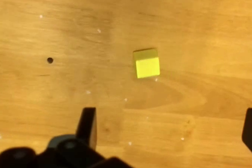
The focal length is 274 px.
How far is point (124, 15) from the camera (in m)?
0.382
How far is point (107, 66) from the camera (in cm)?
41.1
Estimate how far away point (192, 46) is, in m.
0.407
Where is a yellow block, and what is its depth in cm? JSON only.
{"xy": [147, 64], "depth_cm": 39.2}
